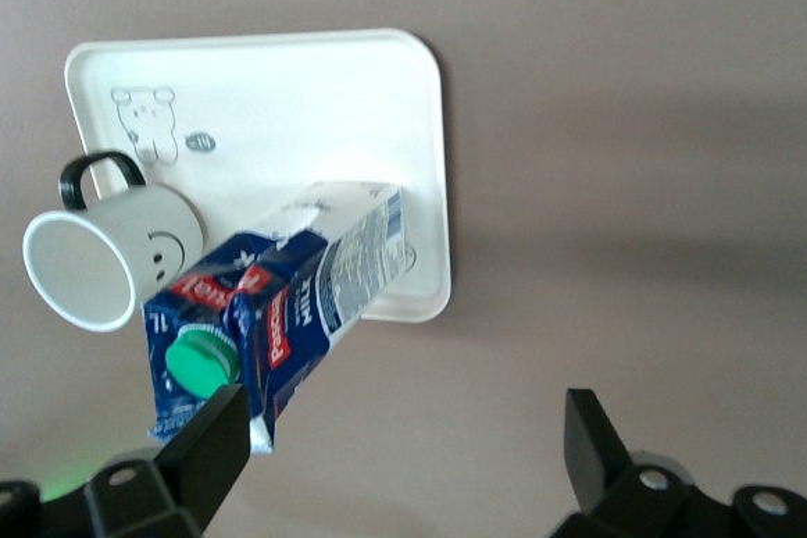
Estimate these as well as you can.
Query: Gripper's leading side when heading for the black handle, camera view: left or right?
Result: Left
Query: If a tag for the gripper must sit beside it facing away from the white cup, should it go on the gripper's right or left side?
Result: Right
